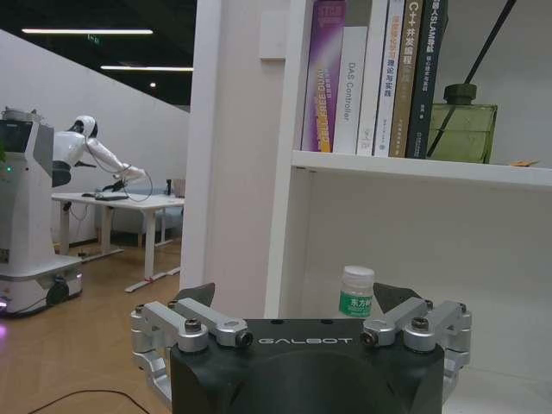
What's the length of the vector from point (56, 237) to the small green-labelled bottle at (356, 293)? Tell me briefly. The distance is about 3730 mm.
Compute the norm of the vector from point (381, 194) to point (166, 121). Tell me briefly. roughly 5206 mm
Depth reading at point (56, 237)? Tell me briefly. The camera is 3360 mm from point (56, 237).
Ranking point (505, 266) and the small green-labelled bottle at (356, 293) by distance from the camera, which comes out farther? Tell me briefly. Looks like point (505, 266).
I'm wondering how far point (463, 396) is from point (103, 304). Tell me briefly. Approximately 2542 mm.
